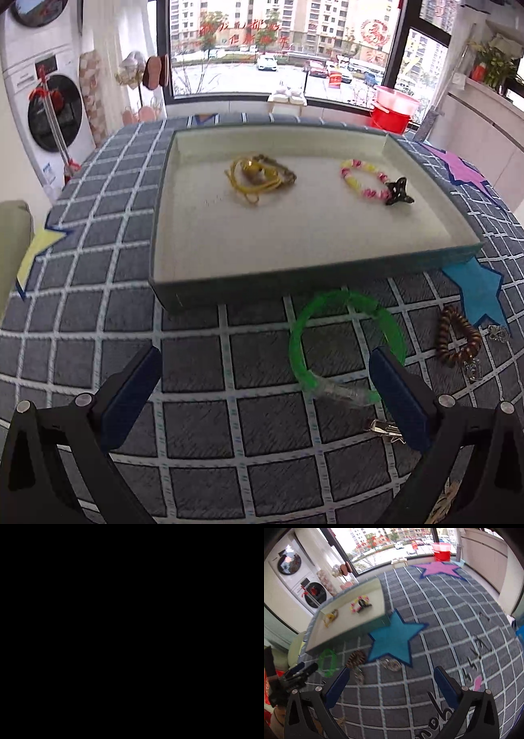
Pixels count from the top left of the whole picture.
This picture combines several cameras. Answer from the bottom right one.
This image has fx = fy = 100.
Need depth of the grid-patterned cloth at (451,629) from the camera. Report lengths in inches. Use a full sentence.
The camera sees the grid-patterned cloth at (451,629) at a depth of 6.1 inches.
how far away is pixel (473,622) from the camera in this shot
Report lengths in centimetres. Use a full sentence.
Pixel (473,622) sits 14.3 centimetres from the camera.
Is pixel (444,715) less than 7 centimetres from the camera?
no
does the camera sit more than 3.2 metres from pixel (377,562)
no
